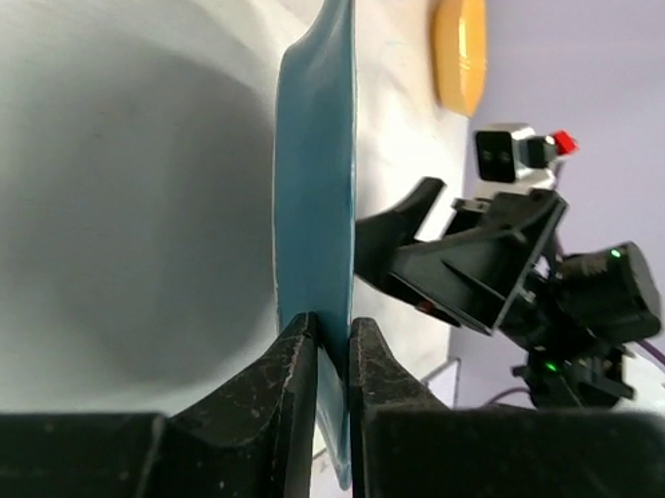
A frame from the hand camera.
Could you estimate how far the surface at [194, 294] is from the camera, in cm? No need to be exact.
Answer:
Approximately 25 centimetres.
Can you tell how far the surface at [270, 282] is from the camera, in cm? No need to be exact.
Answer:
Approximately 31 centimetres.
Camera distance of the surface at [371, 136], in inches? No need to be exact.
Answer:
Approximately 17 inches.
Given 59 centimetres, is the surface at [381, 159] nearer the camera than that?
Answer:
Yes.
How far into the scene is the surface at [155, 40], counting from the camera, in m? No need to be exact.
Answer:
Approximately 0.22 metres.
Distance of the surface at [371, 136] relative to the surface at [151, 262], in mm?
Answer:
Approximately 262 millimetres.
